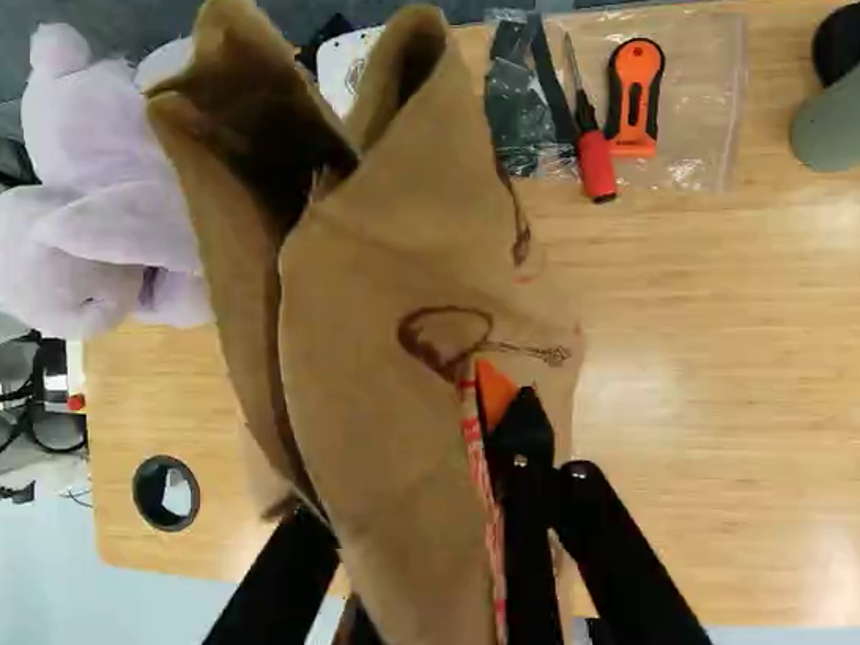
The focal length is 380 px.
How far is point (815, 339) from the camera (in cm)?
34.6
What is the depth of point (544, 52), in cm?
36.8
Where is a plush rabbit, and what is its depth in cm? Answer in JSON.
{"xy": [76, 253], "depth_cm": 26.8}
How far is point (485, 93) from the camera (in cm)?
37.2
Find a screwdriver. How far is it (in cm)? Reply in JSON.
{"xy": [591, 147], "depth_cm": 35.0}
